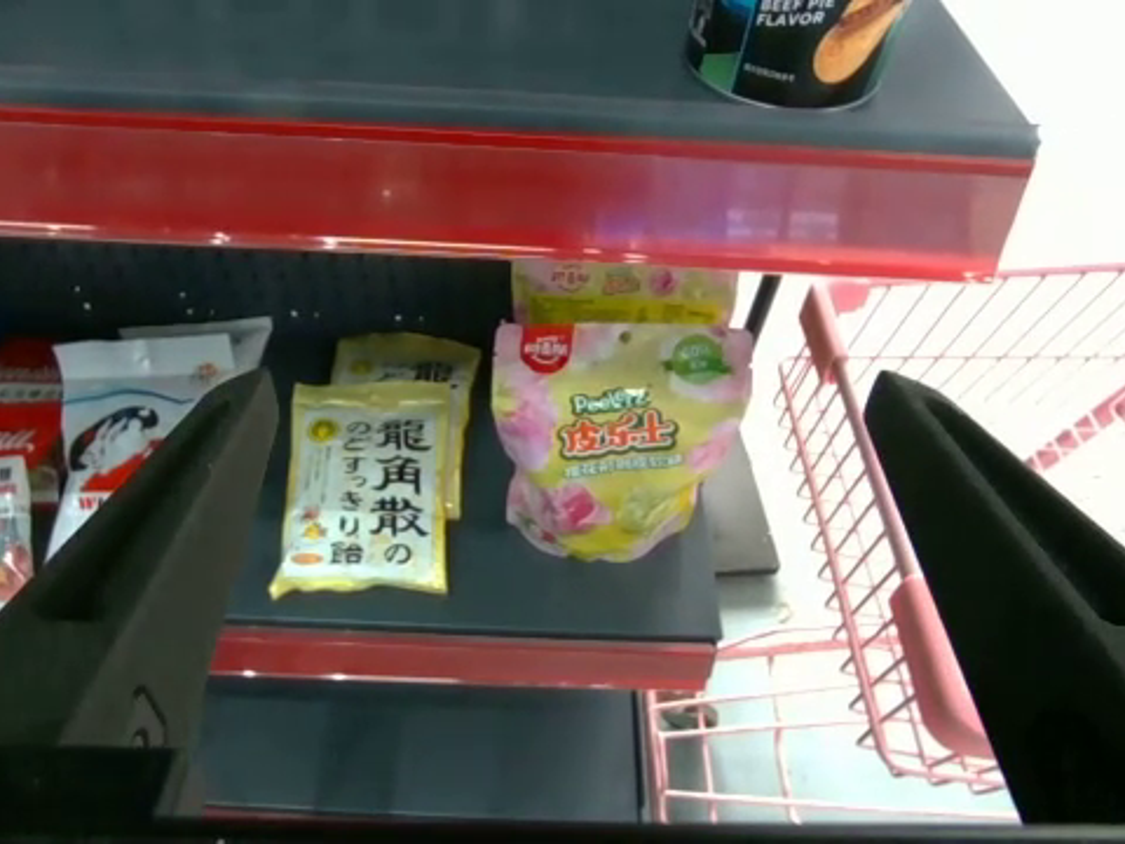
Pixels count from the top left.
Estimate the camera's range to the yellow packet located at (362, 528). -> Roughly 59.7 cm from the viewpoint.
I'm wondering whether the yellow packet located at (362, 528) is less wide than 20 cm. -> Yes.
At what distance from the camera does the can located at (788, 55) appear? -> 23.1 cm from the camera.
